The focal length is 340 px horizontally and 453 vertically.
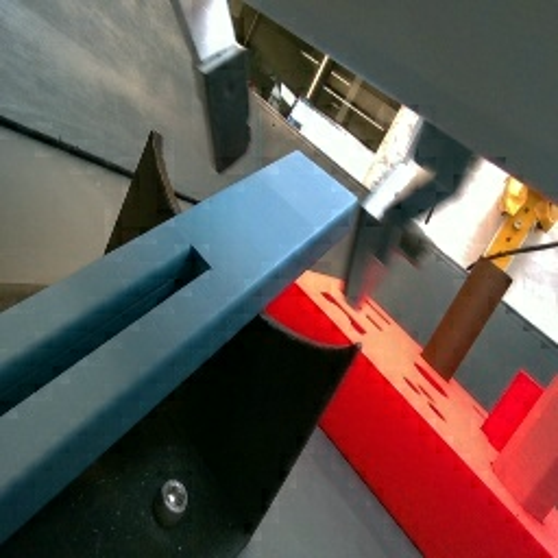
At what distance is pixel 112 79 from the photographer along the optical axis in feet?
1.148

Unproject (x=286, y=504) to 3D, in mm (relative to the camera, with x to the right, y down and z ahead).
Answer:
(7, 81, 161)

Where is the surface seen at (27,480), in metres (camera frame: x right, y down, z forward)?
(-0.061, 0.038, 0.084)

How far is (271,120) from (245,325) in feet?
1.871

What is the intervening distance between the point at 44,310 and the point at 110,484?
0.046 meters

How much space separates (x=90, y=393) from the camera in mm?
96

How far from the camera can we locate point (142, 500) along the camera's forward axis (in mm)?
110

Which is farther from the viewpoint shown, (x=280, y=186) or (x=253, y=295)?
(x=280, y=186)

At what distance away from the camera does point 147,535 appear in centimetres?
10.3

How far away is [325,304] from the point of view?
0.840 ft

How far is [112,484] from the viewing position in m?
0.107

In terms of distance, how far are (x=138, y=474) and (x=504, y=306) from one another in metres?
0.510

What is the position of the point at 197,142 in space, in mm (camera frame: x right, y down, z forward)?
(-104, -141, 467)

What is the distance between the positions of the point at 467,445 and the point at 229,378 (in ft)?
0.590

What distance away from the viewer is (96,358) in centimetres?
10.1

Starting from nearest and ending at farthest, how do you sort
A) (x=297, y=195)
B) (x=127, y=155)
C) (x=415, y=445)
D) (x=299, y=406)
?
(x=299, y=406)
(x=297, y=195)
(x=415, y=445)
(x=127, y=155)

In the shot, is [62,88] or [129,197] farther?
[62,88]

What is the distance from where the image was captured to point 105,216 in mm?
259

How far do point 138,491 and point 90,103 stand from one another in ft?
1.004

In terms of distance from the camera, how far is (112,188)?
30.7cm

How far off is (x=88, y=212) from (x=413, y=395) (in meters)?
0.248

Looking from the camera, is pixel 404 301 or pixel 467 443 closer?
pixel 467 443

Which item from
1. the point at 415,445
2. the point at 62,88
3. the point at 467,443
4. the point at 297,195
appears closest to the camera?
the point at 297,195
